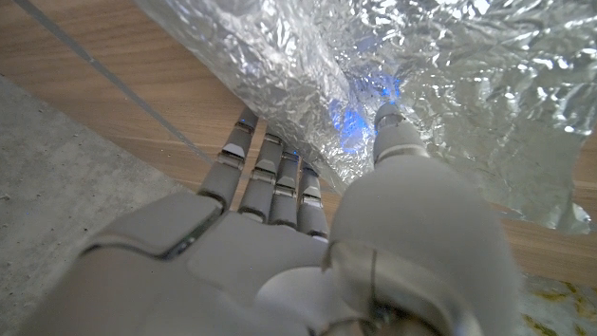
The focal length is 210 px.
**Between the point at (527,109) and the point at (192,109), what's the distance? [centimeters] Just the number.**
26.4

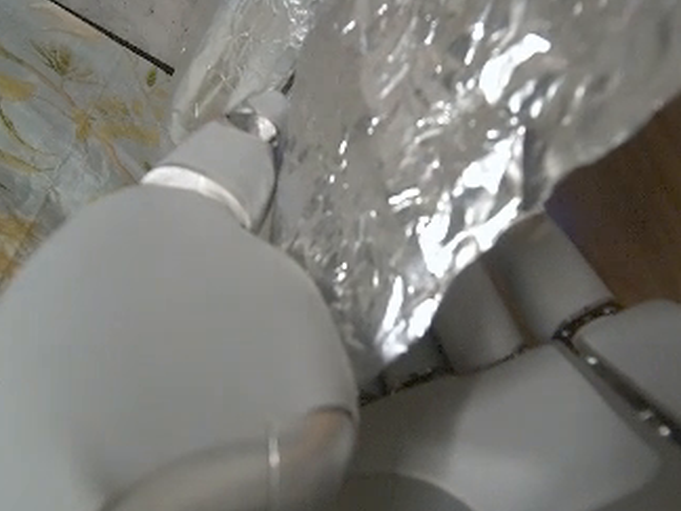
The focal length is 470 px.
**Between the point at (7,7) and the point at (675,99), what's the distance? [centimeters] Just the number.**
74.5

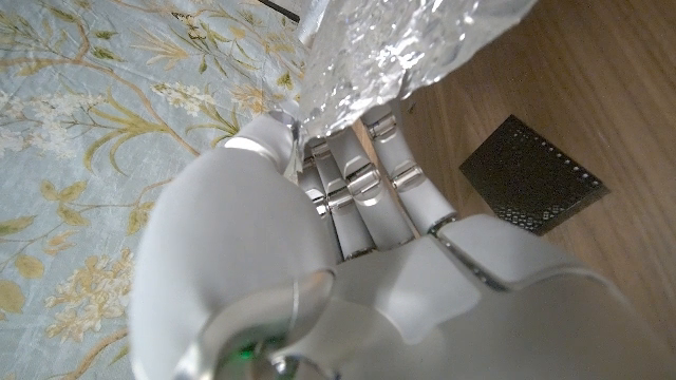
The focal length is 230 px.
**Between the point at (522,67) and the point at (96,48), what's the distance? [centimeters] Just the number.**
64.0

